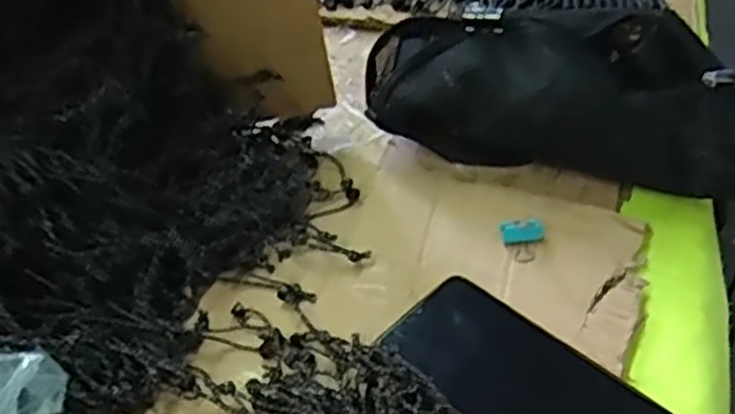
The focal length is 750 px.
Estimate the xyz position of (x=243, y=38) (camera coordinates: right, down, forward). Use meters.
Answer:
(-0.077, -0.109, 0.526)

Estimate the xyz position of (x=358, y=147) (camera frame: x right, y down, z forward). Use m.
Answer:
(-0.003, -0.042, 0.564)

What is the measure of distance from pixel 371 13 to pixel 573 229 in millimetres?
299

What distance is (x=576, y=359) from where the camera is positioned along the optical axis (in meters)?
0.40

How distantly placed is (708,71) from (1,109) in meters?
0.41

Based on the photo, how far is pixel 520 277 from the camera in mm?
455

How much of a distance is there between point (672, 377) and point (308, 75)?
12.48 inches

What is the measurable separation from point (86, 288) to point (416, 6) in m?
0.38

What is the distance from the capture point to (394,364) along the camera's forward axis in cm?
39.6

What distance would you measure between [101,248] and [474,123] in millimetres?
240

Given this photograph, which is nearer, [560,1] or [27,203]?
[27,203]

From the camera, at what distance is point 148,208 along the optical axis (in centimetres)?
44.8

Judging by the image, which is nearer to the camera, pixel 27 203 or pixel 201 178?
pixel 27 203

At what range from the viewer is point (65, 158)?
16.97 inches

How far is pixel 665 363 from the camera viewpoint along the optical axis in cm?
40.7

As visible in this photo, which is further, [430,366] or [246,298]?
[246,298]

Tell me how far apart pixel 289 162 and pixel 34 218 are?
161 mm

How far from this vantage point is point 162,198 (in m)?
0.46

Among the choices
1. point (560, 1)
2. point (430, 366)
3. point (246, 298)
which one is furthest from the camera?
point (560, 1)

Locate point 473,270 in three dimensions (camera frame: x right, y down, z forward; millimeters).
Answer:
(68, 40, 460)

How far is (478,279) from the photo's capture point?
1.489 feet

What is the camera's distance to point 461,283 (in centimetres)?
43.5

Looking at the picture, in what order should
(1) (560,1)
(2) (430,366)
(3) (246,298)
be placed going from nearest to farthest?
(2) (430,366)
(3) (246,298)
(1) (560,1)
